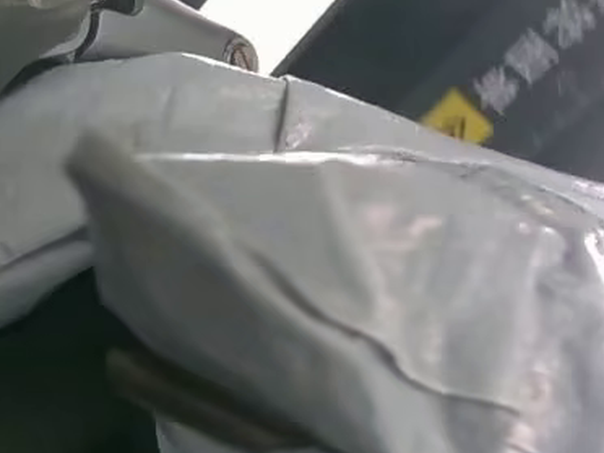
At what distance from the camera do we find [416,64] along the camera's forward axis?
0.967ft

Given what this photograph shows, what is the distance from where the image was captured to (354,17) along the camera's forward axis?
303 mm

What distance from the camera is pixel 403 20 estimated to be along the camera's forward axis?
0.973 feet

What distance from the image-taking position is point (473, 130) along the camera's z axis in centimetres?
28.8

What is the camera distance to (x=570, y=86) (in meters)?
0.278

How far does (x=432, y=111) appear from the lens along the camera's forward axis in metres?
0.293

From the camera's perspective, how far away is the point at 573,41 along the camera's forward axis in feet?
0.912

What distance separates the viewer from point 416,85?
0.295 meters
